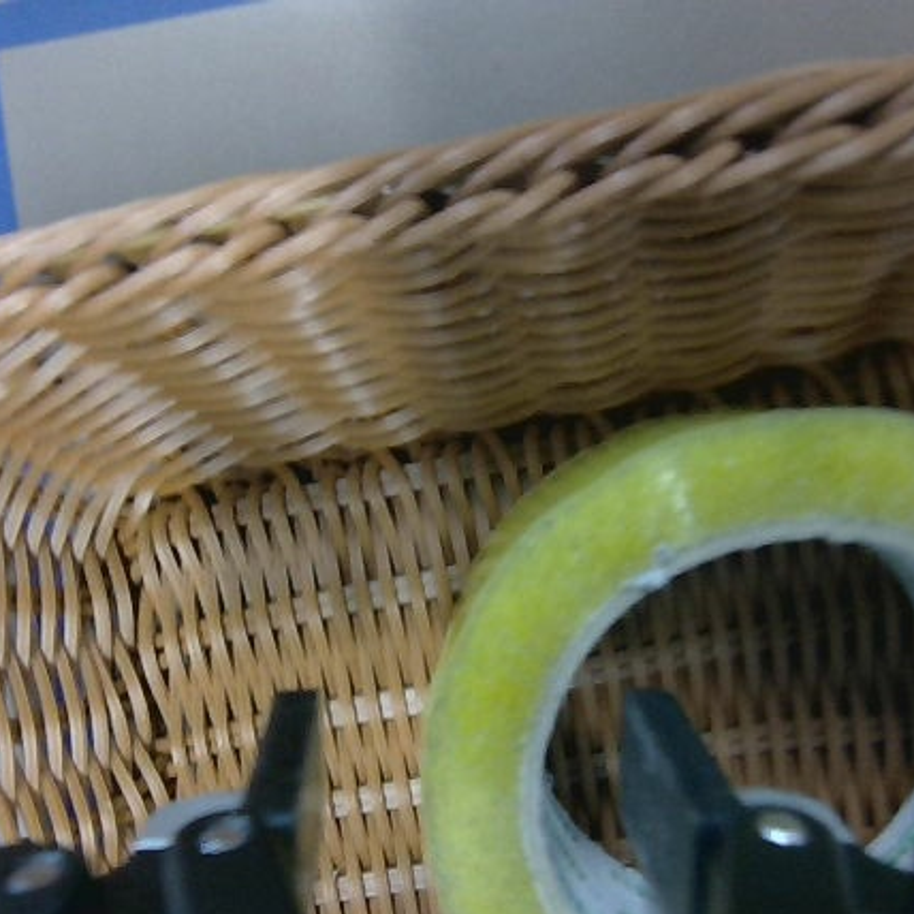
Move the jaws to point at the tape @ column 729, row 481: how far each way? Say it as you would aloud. right by thirty-five millimetres and up by forty-five millimetres
